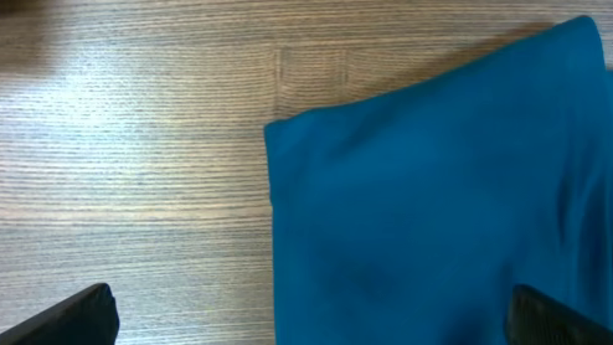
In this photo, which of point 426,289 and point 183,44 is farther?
point 426,289

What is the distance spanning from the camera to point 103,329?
92 millimetres

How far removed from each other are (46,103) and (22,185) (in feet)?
0.155

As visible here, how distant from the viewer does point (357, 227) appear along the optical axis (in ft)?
0.766

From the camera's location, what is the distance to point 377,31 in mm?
221

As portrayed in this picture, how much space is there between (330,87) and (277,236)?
3.53 inches

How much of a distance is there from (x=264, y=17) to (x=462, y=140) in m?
0.130

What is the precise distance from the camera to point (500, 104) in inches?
8.91

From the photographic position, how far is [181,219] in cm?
22.9

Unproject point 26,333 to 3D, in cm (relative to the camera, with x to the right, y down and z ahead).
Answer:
(-4.8, 2.7, 7.0)

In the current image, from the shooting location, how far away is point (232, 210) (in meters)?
0.230

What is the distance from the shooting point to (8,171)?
0.221m

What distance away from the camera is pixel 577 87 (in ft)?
0.742

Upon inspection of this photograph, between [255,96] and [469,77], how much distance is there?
0.397 ft

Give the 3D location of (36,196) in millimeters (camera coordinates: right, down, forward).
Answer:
(-149, 13, 224)

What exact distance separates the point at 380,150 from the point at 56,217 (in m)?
0.184

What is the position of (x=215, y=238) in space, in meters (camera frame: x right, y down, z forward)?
(-0.052, 0.038, 0.232)

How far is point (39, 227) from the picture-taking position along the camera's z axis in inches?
8.90

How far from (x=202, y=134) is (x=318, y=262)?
98 mm
